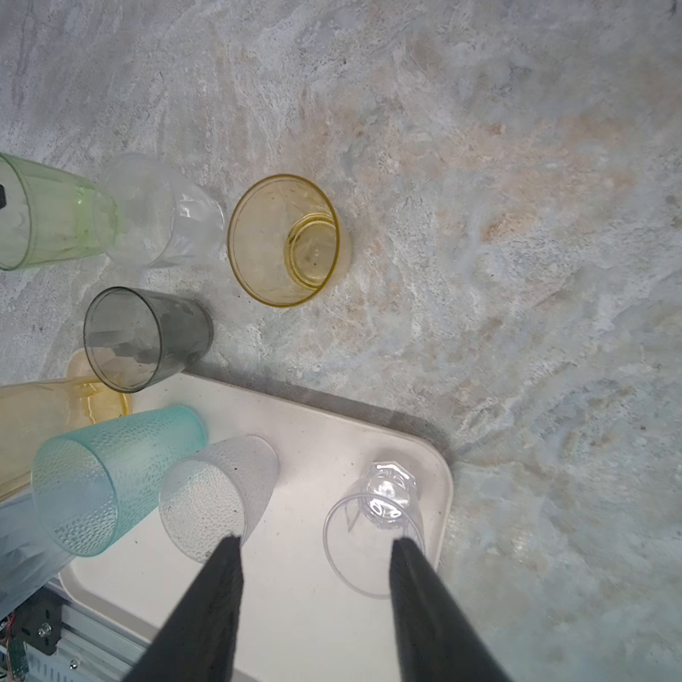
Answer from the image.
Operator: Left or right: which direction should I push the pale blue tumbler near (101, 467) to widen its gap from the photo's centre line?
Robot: left
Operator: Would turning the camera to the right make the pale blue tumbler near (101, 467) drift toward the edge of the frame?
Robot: yes
